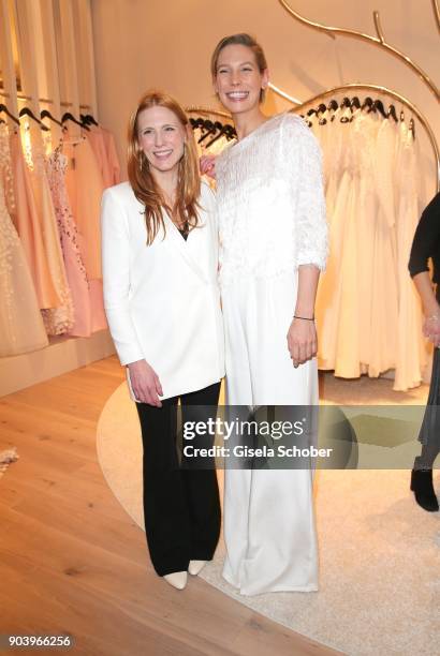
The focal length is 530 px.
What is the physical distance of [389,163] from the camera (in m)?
2.94

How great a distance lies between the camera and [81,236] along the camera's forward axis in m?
3.85

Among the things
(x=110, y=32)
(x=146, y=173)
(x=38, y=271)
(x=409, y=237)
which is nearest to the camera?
(x=146, y=173)

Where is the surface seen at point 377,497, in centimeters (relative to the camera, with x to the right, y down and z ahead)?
(64, 70, 217)

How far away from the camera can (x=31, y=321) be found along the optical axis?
3410 millimetres

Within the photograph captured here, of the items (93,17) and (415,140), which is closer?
(415,140)

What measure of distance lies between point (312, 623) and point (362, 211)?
2.20 m

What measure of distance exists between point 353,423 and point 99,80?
3366 millimetres

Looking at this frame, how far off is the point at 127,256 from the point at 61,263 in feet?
7.85

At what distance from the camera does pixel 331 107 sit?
3105mm

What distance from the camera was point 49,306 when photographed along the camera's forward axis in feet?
11.8

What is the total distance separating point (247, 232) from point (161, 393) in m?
0.50

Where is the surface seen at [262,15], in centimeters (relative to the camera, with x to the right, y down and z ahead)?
(28, -207, 352)

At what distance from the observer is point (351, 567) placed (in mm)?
1734

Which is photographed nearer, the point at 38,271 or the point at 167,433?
the point at 167,433

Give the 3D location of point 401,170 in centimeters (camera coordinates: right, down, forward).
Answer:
(101, -87, 295)

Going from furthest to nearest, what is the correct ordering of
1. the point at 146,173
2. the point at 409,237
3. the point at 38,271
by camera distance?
the point at 38,271 > the point at 409,237 > the point at 146,173

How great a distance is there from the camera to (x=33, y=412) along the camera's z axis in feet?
10.4

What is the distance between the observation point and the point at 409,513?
2.05 m

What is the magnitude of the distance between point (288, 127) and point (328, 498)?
4.90 feet

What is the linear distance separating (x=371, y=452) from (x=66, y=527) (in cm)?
140

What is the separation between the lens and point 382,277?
10.0 ft

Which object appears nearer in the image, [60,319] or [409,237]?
[409,237]
